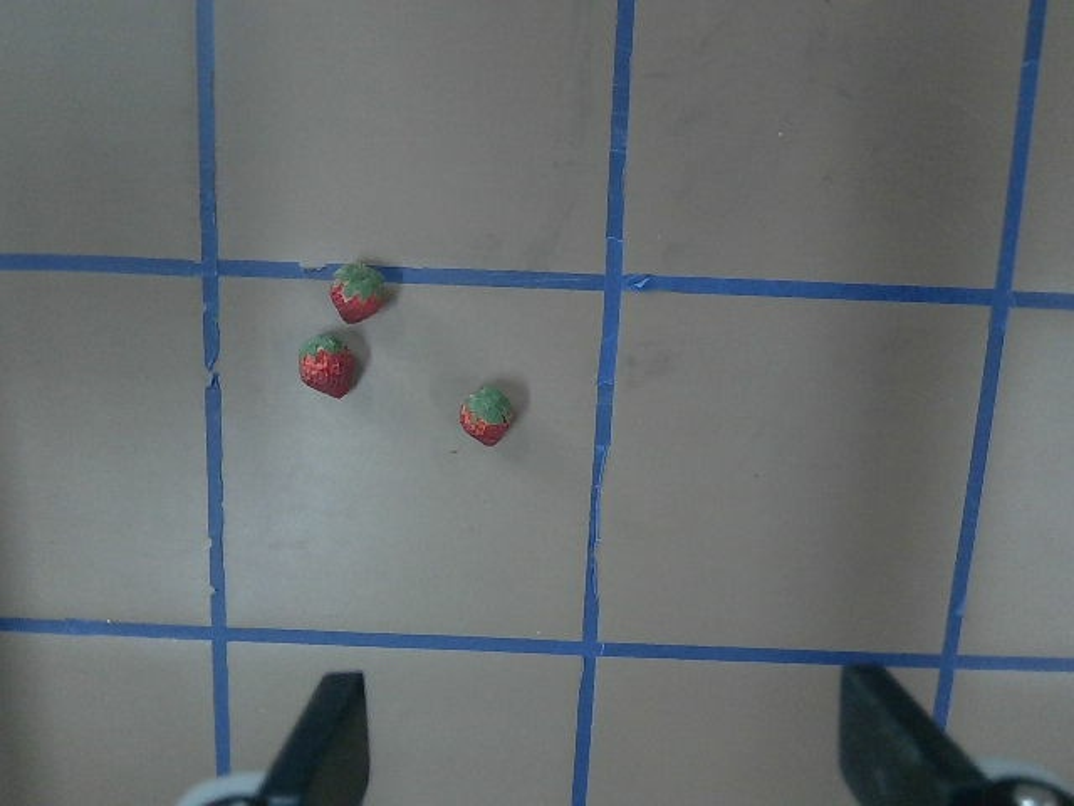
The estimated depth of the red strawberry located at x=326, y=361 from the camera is 454 millimetres.
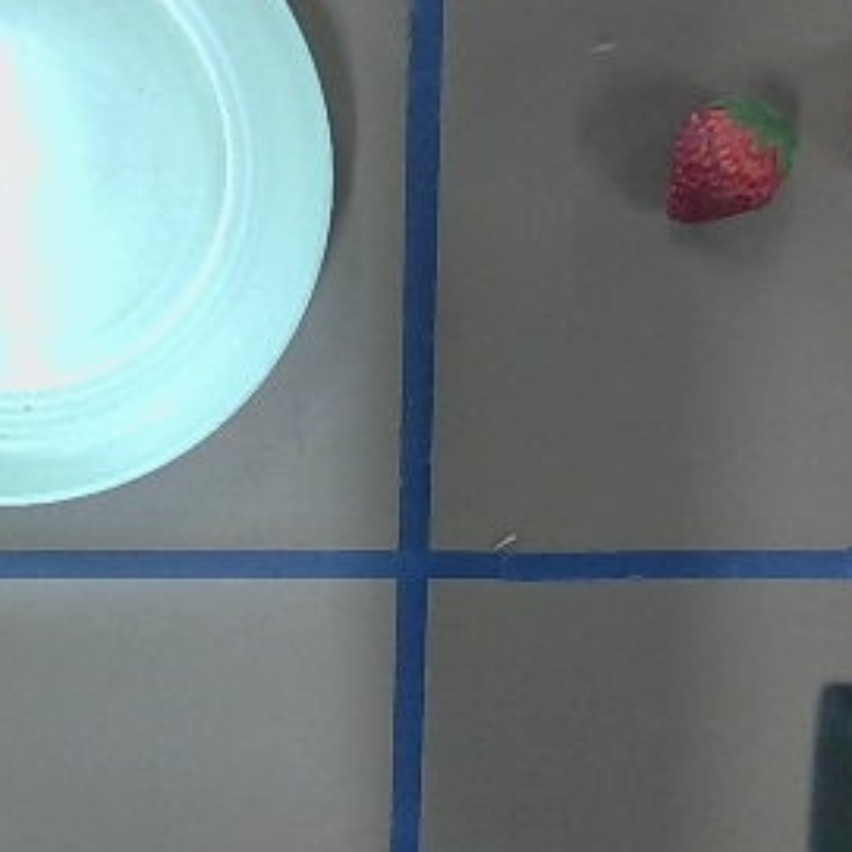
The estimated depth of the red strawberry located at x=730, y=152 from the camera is 400 millimetres.
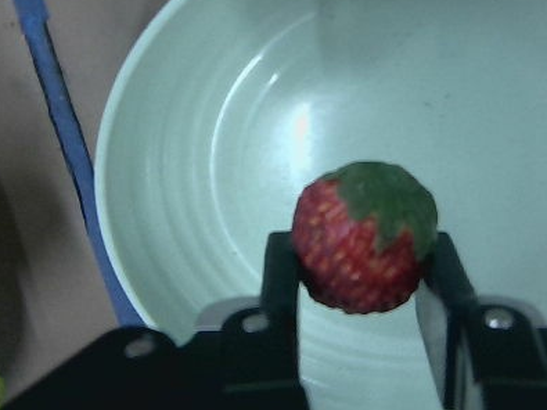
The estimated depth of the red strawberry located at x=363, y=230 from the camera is 134 millimetres.
